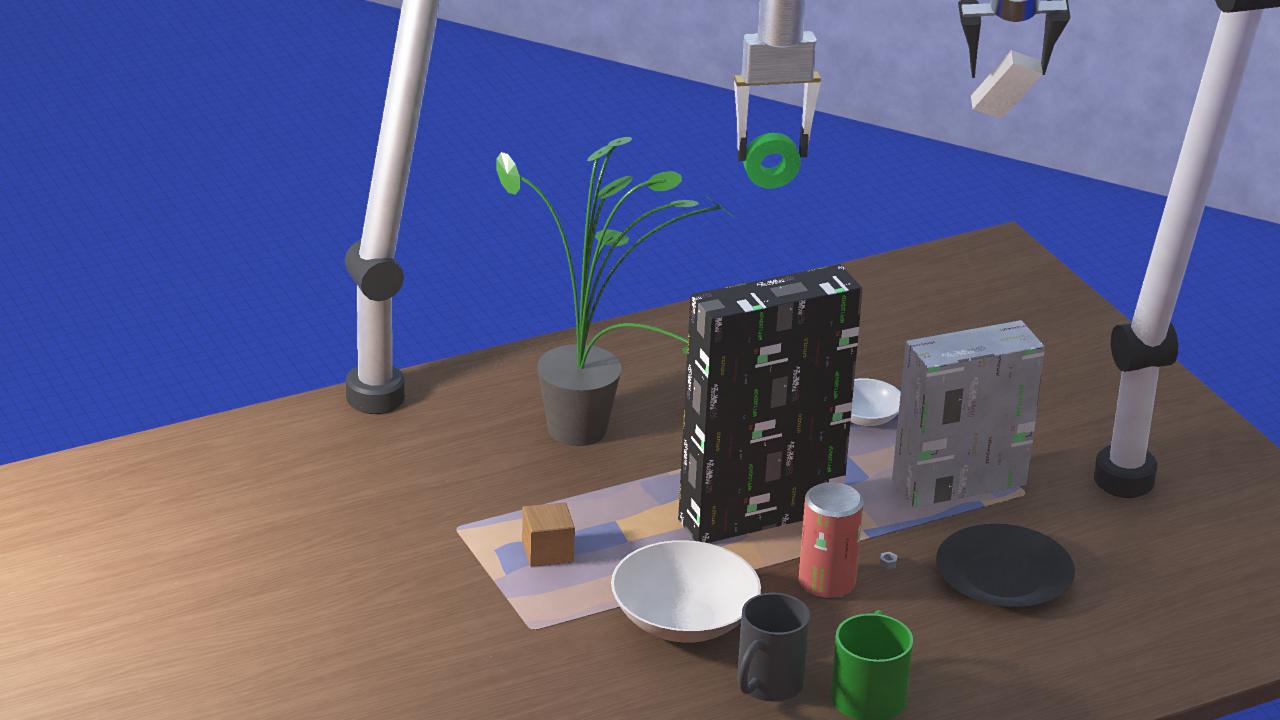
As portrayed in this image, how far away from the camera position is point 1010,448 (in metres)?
3.729

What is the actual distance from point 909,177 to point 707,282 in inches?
23.20

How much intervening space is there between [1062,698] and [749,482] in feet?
1.478

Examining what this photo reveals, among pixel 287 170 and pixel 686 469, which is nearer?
pixel 686 469

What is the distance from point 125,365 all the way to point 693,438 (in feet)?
7.128

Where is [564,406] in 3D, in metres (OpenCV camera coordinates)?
(-0.091, 0.056, 3.766)

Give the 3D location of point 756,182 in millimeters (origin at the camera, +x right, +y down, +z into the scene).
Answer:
(147, -224, 3937)

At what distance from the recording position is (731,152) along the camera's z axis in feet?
20.552

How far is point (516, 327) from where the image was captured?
5.685 metres

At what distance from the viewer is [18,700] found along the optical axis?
3362 mm

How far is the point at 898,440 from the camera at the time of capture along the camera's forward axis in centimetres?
373.1

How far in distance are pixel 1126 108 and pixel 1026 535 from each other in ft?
8.559

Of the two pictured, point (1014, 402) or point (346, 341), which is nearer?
point (1014, 402)

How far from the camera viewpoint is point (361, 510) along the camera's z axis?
367.7cm

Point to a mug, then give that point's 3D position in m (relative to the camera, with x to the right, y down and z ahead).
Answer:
(871, 667), at (0.248, 0.329, 3.346)

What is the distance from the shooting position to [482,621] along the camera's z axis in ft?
11.510

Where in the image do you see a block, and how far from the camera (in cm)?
[1006,84], 396.1 cm

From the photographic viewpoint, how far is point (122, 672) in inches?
134.19

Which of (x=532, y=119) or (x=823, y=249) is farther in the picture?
(x=532, y=119)
